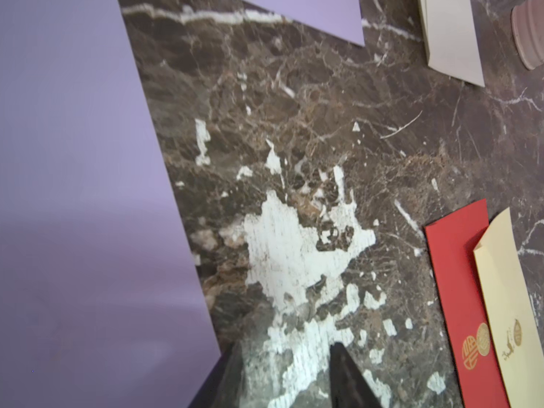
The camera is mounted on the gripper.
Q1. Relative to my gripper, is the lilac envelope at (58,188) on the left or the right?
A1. Left, I think.

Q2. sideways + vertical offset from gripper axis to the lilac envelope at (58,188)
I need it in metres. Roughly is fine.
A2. The gripper should go 0.08 metres left and 0.06 metres up.

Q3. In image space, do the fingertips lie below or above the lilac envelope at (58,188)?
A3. In the photo, the fingertips are below the lilac envelope at (58,188).

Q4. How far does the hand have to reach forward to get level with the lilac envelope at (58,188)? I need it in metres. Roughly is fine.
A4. I'd say 0.02 metres.

